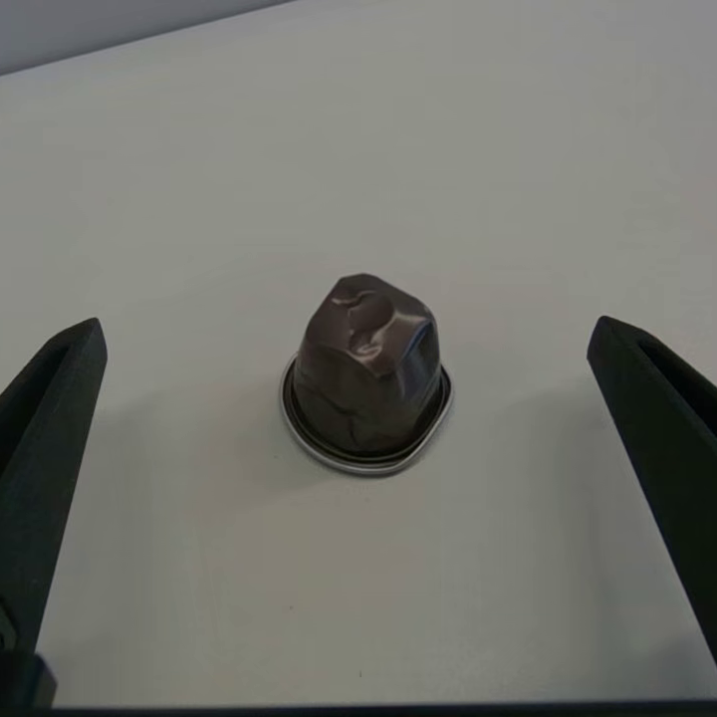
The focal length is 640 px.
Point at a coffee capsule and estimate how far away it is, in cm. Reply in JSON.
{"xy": [368, 383], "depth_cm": 11.9}
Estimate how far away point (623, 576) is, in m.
0.12
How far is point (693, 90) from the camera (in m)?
0.20
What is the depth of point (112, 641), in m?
0.12
